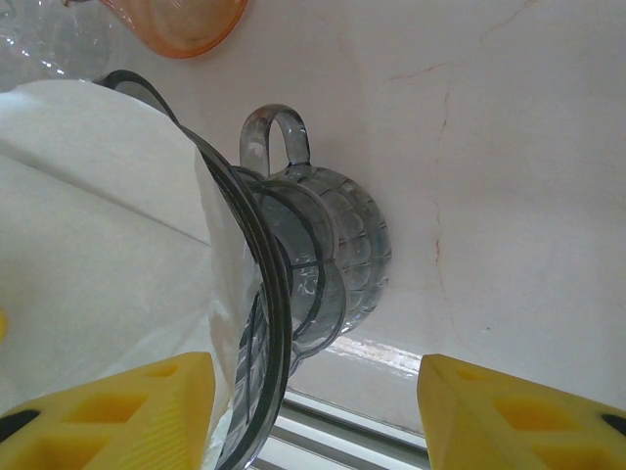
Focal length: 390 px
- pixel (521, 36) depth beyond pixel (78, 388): 143 mm
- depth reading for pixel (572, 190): 210 mm
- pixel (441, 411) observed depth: 79 mm
